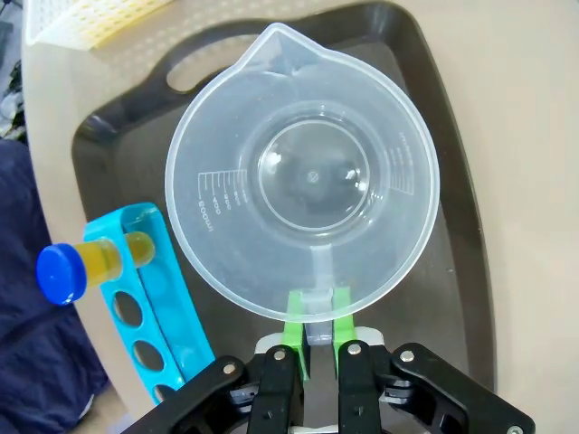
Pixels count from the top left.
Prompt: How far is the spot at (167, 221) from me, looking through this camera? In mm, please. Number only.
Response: 255

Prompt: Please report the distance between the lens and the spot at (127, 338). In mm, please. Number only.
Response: 210

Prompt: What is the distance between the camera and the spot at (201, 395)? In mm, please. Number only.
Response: 86

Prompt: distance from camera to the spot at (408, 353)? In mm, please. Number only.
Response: 98

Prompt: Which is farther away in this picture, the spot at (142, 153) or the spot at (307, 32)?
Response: spot at (142, 153)

